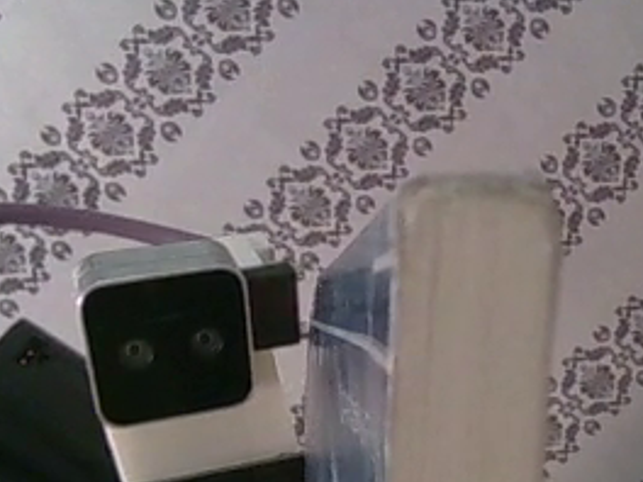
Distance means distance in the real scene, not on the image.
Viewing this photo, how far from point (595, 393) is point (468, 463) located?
0.753m

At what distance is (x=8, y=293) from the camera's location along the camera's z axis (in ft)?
2.412

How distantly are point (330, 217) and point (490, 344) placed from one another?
2.226 ft

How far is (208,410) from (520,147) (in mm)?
509

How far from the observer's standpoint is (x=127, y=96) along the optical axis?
0.708 m

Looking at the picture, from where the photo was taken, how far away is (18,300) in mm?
736

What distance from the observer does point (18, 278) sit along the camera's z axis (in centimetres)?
73.2

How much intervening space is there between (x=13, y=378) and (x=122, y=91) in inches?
16.16

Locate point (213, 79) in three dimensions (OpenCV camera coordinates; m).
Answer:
(-0.074, -0.111, 0.707)

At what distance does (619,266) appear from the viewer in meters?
0.746

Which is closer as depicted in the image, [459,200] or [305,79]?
[459,200]

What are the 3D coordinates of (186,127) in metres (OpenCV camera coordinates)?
(-0.094, -0.078, 0.714)

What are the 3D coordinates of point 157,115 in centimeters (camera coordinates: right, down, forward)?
(-11.3, -8.5, 71.1)

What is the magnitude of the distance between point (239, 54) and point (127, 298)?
1.564 ft

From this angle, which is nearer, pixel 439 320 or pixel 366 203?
pixel 439 320

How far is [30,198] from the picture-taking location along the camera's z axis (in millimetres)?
719

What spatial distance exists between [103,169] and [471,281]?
686mm

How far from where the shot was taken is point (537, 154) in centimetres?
72.6

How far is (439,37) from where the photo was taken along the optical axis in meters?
0.708

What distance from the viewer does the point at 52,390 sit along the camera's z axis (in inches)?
12.94
